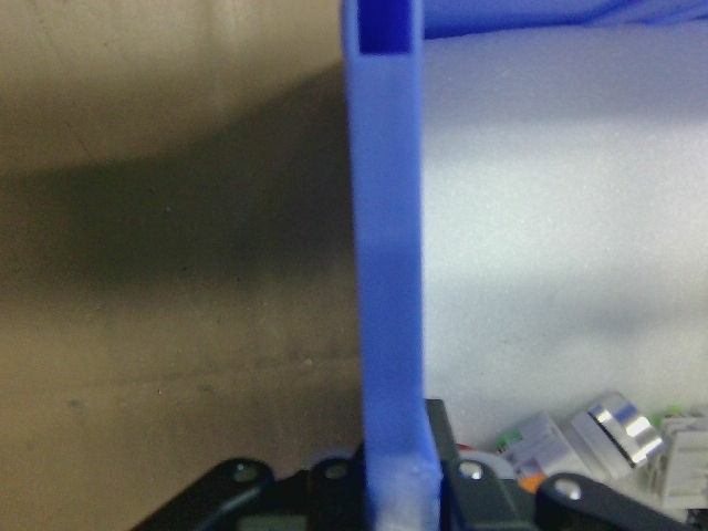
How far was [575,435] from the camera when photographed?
0.744 ft

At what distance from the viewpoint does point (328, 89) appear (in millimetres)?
207

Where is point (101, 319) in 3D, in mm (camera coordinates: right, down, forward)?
(-111, 23, 220)

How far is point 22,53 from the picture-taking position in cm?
19.3

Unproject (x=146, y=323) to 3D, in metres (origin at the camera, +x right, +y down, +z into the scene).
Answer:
(-0.092, 0.025, 0.223)

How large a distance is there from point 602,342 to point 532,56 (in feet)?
0.42

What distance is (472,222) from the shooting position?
0.22m

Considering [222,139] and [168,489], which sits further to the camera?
[168,489]

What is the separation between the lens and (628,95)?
207mm

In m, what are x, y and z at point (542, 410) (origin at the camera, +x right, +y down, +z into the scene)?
(0.085, 0.067, 0.236)

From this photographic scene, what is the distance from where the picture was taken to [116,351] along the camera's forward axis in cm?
22.4

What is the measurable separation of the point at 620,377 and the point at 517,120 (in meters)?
0.13

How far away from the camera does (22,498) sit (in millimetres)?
235

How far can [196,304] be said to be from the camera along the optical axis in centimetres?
22.3

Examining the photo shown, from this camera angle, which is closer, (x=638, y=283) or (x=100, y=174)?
(x=100, y=174)

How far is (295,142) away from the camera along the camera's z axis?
211 millimetres

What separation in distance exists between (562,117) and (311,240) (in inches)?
4.55

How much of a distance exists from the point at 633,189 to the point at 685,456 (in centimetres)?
11.8

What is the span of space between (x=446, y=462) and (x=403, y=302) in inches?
1.94

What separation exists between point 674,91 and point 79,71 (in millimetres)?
236
